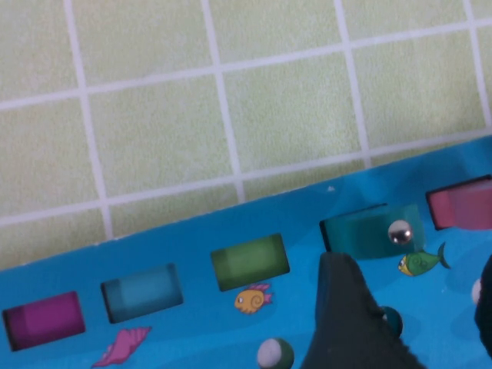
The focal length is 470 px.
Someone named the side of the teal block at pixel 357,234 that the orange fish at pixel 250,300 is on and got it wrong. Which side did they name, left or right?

right

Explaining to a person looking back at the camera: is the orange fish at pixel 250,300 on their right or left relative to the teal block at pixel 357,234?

right

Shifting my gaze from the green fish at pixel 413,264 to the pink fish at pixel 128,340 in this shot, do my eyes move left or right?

left

